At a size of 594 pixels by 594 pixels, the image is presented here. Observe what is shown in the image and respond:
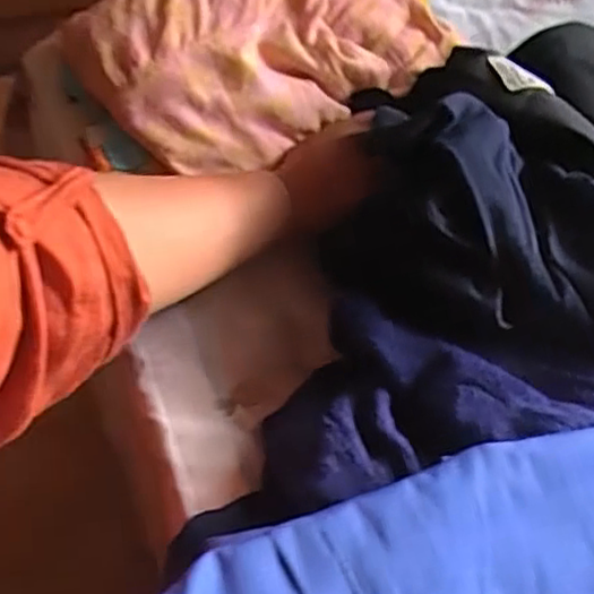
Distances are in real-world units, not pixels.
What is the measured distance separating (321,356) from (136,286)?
151 millimetres

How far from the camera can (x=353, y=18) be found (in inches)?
25.23

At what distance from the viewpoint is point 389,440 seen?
18.53 inches

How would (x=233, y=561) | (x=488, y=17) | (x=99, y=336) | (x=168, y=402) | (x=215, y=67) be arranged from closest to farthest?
(x=233, y=561), (x=99, y=336), (x=168, y=402), (x=215, y=67), (x=488, y=17)

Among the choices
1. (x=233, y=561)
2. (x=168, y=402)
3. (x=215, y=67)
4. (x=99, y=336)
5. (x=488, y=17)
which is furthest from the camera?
(x=488, y=17)

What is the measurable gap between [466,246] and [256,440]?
0.608 ft

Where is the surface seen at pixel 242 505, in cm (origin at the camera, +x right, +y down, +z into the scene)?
(-3.3, 12.6, 47.5)

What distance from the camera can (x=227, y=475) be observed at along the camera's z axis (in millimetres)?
494

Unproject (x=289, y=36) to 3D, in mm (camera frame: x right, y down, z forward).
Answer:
(-6, -208, 607)

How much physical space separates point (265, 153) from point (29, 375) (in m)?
0.274

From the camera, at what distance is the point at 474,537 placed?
1.318 feet

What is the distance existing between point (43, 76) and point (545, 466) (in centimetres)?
47.9

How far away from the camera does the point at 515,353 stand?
1.600 ft

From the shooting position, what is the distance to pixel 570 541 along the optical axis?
416 mm

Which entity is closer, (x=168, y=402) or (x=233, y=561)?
(x=233, y=561)

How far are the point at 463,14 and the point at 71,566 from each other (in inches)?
27.84

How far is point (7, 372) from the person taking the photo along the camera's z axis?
0.400 metres

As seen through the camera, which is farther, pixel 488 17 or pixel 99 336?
pixel 488 17

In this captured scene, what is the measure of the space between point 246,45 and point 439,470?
1.197 ft

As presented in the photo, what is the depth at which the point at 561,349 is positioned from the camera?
483mm

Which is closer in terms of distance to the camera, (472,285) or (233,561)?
(233,561)

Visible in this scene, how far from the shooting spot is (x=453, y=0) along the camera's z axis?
752 millimetres

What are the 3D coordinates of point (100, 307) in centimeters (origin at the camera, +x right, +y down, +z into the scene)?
(-11.0, 0.5, 42.9)
